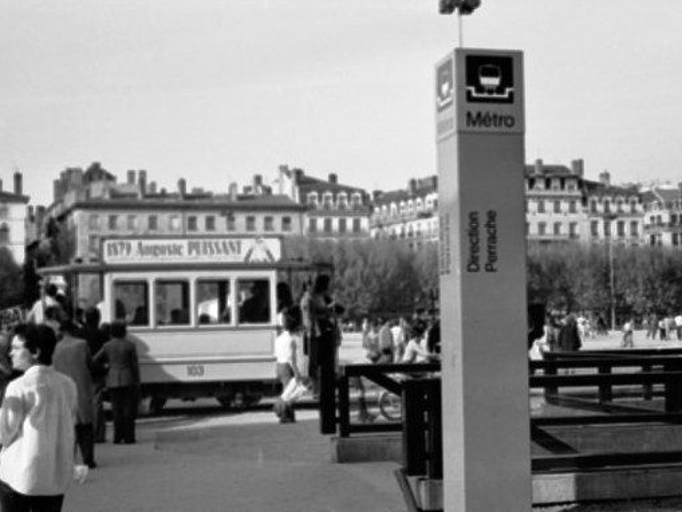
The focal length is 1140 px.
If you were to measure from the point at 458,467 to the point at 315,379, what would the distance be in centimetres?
1484

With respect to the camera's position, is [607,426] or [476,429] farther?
[607,426]

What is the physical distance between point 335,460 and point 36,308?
1171cm

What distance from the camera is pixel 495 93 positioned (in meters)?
8.59

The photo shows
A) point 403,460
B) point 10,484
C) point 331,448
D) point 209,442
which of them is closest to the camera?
point 10,484

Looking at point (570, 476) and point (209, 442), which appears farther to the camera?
point (209, 442)

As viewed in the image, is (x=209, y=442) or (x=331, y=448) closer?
(x=331, y=448)

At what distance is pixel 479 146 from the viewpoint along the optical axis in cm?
853

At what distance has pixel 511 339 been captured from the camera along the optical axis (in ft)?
27.8

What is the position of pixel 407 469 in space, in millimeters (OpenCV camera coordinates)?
(591, 1887, 10033)

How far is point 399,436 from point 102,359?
17.4 feet

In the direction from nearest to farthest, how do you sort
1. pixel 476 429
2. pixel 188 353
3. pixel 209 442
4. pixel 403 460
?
pixel 476 429 < pixel 403 460 < pixel 209 442 < pixel 188 353

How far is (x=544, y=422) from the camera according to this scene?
35.2 ft

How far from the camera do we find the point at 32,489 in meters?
6.62

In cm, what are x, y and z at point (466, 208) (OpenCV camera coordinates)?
(94, -35, 846)

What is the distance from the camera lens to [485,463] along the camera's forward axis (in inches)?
333

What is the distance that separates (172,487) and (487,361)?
5.14m

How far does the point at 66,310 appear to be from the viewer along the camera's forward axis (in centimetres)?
2234

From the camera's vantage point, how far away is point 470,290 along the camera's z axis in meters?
8.41

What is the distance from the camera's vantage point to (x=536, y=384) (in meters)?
9.98

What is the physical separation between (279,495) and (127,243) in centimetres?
1248

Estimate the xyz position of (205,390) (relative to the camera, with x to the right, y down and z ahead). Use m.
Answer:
(-2.67, 2.66, 22.50)

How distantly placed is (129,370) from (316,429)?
3.19 meters
